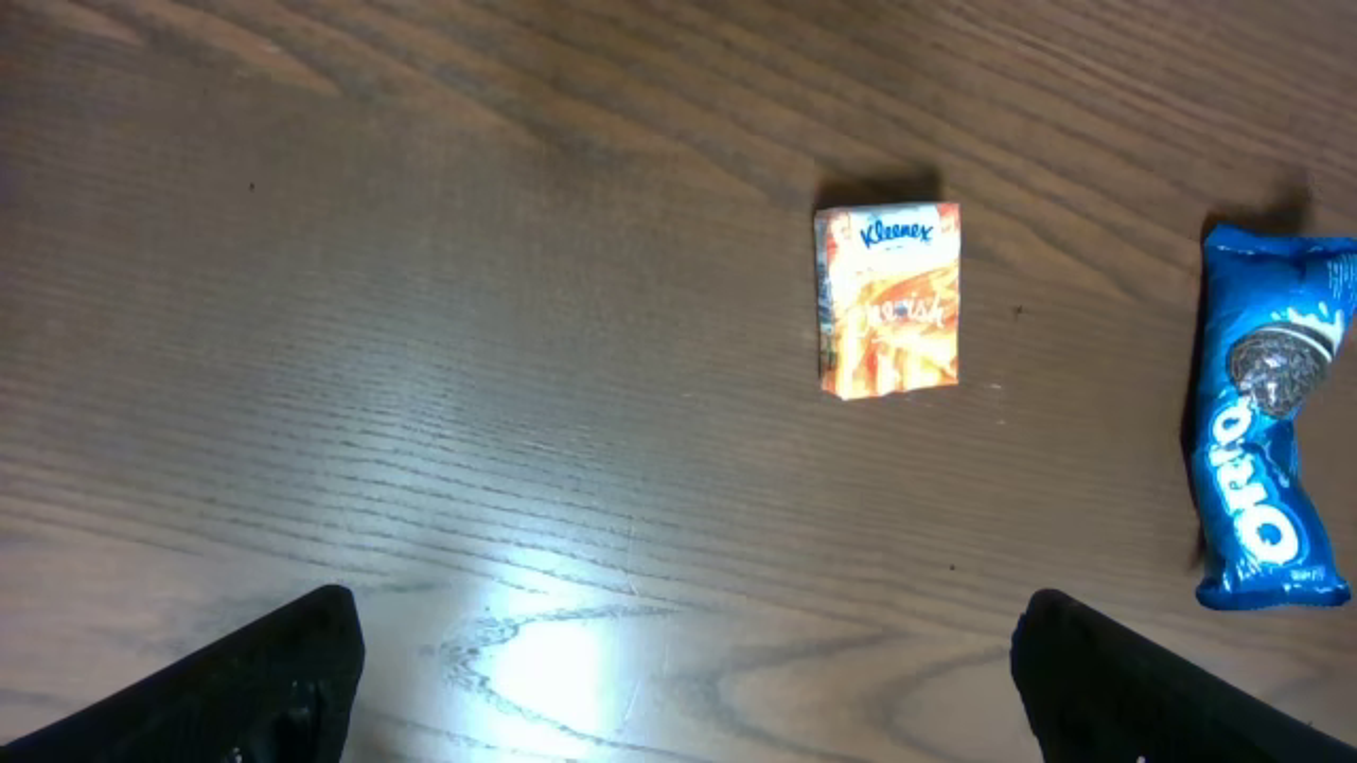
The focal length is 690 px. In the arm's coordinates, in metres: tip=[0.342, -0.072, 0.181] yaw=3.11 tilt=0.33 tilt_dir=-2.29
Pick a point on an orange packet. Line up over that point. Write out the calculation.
Orange packet: at (887, 246)
Going straight down, the gripper lands at: (578, 374)
Gap right in the image ~ 0.114 m
Gap up in the image ~ 0.053 m
Image right, in the arm's axes = (cos(yaw), sin(yaw)) = (cos(3.11), sin(3.11)) = (-1.000, 0.032)
Image up, in the arm's axes = (-sin(yaw), cos(yaw)) = (-0.032, -1.000)
Move = gap right * image right + gap up * image up = 0.114 * (-1.000, 0.032) + 0.053 * (-0.032, -1.000) = (-0.116, -0.049) m
Target = tip + move = (0.342, -0.072) + (-0.116, -0.049) = (0.226, -0.121) m
Length of the move = sqrt((-0.116)**2 + (-0.049)**2) = 0.126 m
Already lined up (within 0.02 m)? 0.126 >= 0.02, so no
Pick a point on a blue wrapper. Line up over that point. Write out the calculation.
Blue wrapper: at (1279, 278)
Going straight down, the gripper lands at: (578, 374)
Gap right in the image ~ 0.313 m
Gap up in the image ~ 0.042 m
Image right, in the arm's axes = (cos(yaw), sin(yaw)) = (cos(3.11), sin(3.11)) = (-1.000, 0.032)
Image up, in the arm's axes = (-sin(yaw), cos(yaw)) = (-0.032, -1.000)
Move = gap right * image right + gap up * image up = 0.313 * (-1.000, 0.032) + 0.042 * (-0.032, -1.000) = (-0.314, -0.032) m
Target = tip + move = (0.342, -0.072) + (-0.314, -0.032) = (0.028, -0.104) m
Length of the move = sqrt((-0.314)**2 + (-0.032)**2) = 0.316 m
Already lined up (within 0.02 m)? 0.316 >= 0.02, so no
